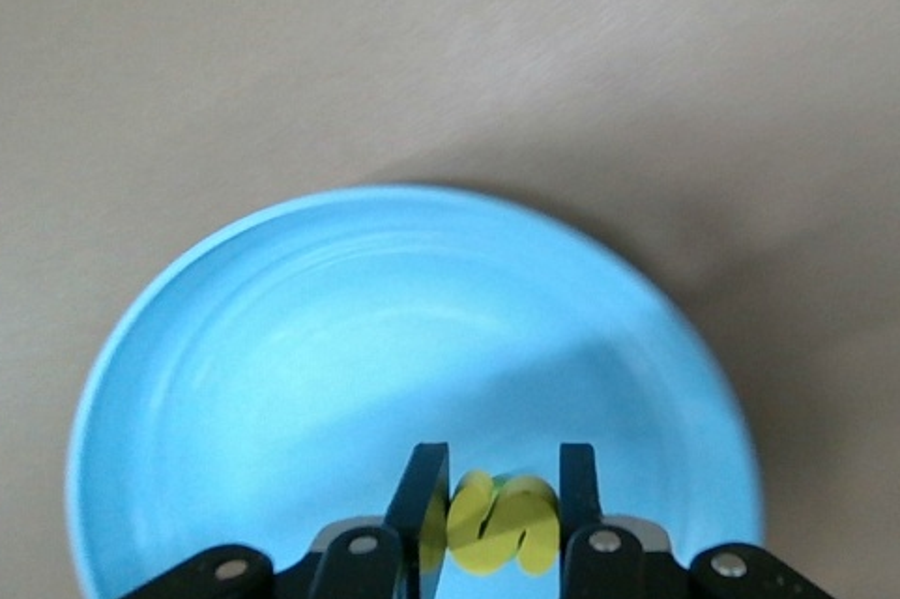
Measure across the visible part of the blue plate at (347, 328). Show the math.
Physical size ~ 17.6 cm
Opposite edges: (80, 408), (710, 358)
Size in the image = sqrt((710 - 80)**2 + (408 - 358)**2) = 632 px
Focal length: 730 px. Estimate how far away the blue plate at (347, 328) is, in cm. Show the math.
Depth = focal length * physical size / size in the image = 730 * 17.6 / 632 = 20.3 cm
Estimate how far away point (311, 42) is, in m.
0.212
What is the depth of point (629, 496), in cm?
21.8
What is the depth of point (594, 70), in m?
0.208
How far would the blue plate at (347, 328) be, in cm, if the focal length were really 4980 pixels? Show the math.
Depth = focal length * physical size / size in the image = 4980 * 17.6 / 632 = 138.7 cm
